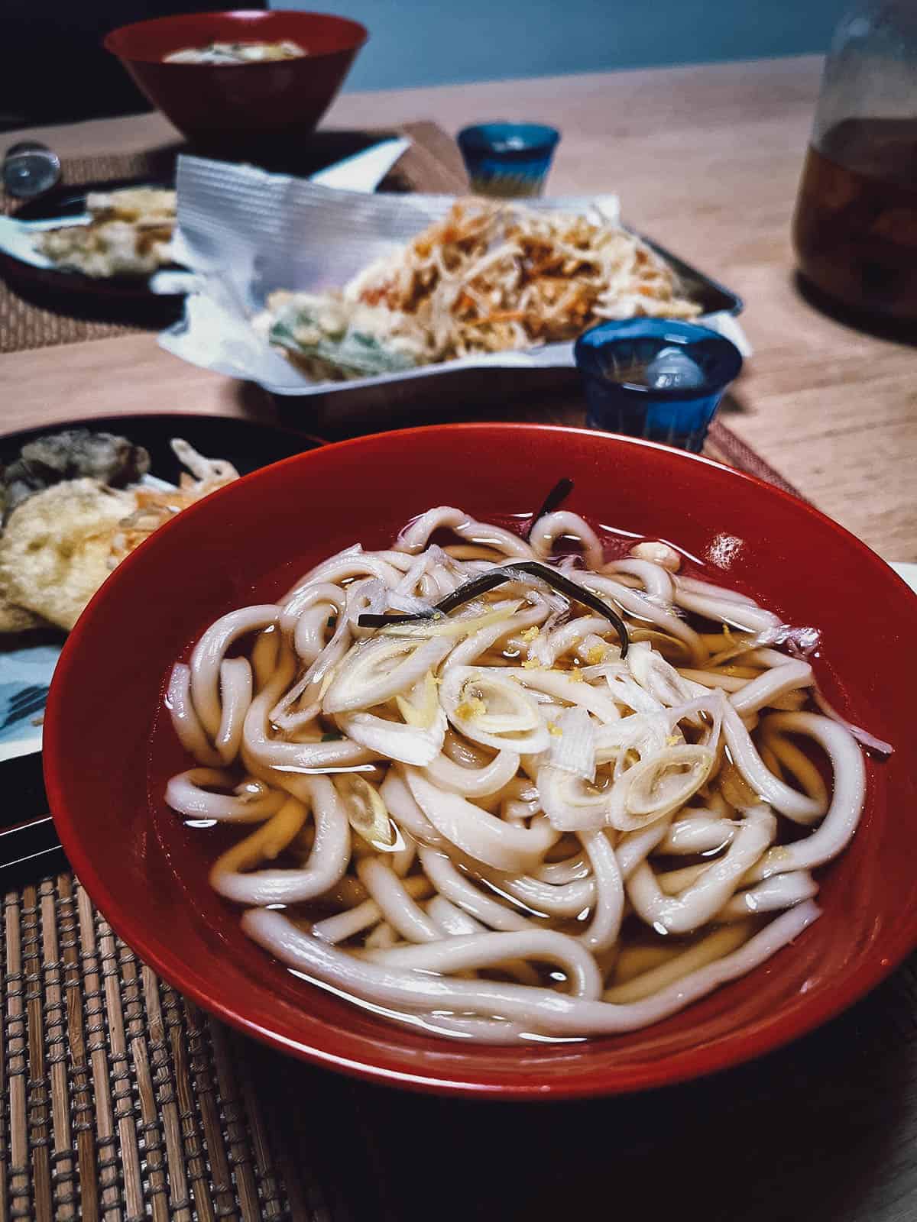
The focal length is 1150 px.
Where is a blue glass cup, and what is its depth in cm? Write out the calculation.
Pixel: (656, 378)
Opposite edges: (580, 370), (727, 385)
Apparent size = √((727 - 580)² + (385 - 370)²) = 148 px
Actual size ≈ 6.7 cm
Depth = focal length × actual size / apparent size = 1150 × 6.7 / 148 = 52.1 cm
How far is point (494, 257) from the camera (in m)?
0.618
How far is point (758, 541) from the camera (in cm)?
41.5
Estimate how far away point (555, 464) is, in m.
0.435
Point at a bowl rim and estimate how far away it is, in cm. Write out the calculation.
Pixel: (251, 14)
Opposite edges: (102, 40), (368, 30)
Apparent size = √((368 - 102)² + (40 - 30)²) = 266 px
Actual size ≈ 18.4 cm
Depth = focal length × actual size / apparent size = 1150 × 18.4 / 266 = 79.5 cm
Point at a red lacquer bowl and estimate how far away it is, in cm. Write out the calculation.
Pixel: (241, 85)
Opposite edges: (131, 73), (346, 73)
Apparent size = 346 - 131 = 215 px
Actual size ≈ 13.6 cm
Depth = focal length × actual size / apparent size = 1150 × 13.6 / 215 = 72.7 cm
